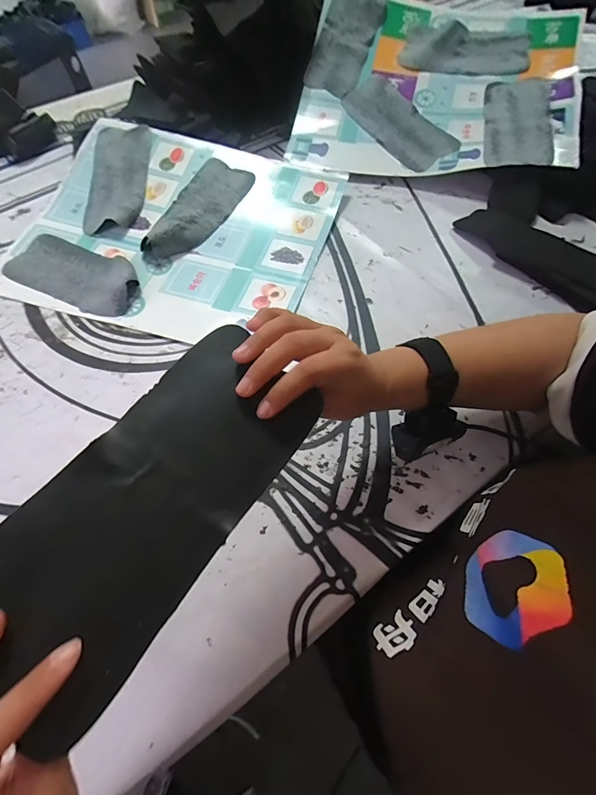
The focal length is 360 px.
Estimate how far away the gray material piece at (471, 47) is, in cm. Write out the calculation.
Edge pixels: (399, 52), (530, 63)
Physical size ≈ 24.7 cm
Apparent size = √((530 - 399)² + (63 - 52)²) = 131 px
Depth = focal length × physical size / apparent size = 360 × 24.7 / 131 = 67.9 cm
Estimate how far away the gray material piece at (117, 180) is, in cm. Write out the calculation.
Edge pixels: (111, 126), (93, 235)
Physical size ≈ 18.9 cm
Apparent size = √((111 - 93)² + (235 - 126)²) = 110 px
Depth = focal length × physical size / apparent size = 360 × 18.9 / 110 = 61.9 cm
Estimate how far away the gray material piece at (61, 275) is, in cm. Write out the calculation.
Edge pixels: (8, 260), (134, 300)
Physical size ≈ 19.4 cm
Apparent size = √((134 - 8)² + (300 - 260)²) = 132 px
Depth = focal length × physical size / apparent size = 360 × 19.4 / 132 = 52.9 cm
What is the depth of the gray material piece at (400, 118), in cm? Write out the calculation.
Edge pixels: (355, 87), (438, 159)
Physical size ≈ 20.3 cm
Apparent size = √((438 - 355)² + (159 - 87)²) = 110 px
Depth = focal length × physical size / apparent size = 360 × 20.3 / 110 = 66.4 cm
